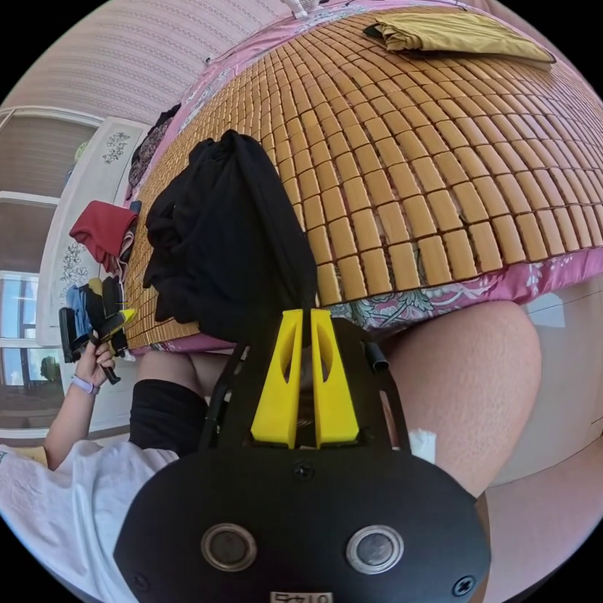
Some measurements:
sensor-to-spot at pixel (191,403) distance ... 353 mm
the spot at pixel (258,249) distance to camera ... 198 mm
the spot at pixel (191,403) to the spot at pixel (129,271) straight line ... 576 mm
